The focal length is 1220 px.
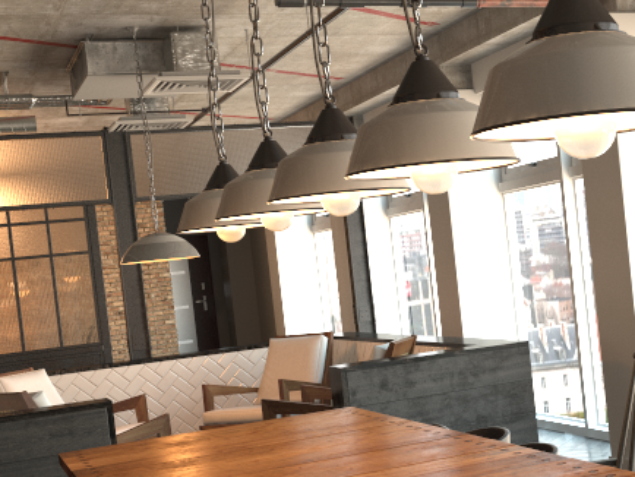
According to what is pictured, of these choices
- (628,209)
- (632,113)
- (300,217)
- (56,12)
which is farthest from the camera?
(300,217)

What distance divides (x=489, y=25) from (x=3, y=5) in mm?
3089

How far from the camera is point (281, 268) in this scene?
14866 millimetres

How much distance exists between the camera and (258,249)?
56.5ft

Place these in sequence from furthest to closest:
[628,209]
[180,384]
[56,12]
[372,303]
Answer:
[372,303] → [180,384] → [56,12] → [628,209]

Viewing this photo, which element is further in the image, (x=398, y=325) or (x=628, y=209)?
(x=398, y=325)

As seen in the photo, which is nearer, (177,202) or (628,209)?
(628,209)

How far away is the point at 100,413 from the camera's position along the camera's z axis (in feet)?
21.6

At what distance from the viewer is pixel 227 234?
4.40m

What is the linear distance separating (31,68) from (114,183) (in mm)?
1378

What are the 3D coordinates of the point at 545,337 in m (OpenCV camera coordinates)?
(1.72, 0.75, 9.17)

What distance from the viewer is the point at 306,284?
588 inches

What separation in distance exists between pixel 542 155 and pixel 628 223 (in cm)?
228

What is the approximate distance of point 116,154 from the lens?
10.9m

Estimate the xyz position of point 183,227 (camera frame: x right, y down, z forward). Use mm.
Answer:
(-432, -34, 4349)

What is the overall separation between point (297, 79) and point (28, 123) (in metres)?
2.31

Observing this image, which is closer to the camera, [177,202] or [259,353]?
[259,353]

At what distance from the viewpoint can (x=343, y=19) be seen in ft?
28.7

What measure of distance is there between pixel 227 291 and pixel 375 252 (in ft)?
19.2

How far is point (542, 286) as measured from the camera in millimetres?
9142

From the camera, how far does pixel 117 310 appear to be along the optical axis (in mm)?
15563

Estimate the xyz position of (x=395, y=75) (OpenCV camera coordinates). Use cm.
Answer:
(68, -139, 1053)

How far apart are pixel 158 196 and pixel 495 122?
9.26 metres
